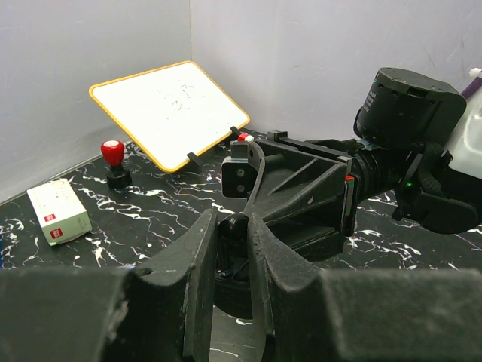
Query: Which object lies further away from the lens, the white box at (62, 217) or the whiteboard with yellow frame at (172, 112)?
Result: whiteboard with yellow frame
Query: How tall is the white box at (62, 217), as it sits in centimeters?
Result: 3.8
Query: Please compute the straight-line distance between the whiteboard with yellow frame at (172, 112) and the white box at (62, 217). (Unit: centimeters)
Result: 28.9
